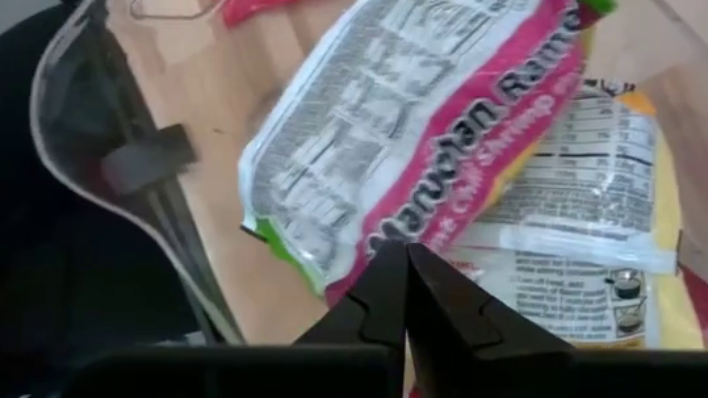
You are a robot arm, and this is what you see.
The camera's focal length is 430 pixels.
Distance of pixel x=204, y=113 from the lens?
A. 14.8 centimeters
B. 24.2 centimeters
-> B
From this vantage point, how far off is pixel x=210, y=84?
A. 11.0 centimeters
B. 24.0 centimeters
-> B
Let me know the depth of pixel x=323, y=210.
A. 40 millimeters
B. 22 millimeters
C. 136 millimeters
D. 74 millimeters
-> C
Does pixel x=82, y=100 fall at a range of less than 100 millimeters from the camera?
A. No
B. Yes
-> A
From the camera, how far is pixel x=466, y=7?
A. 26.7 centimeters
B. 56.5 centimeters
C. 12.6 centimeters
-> C
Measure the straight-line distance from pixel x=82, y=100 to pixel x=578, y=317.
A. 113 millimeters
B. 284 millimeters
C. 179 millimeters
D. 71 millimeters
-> B
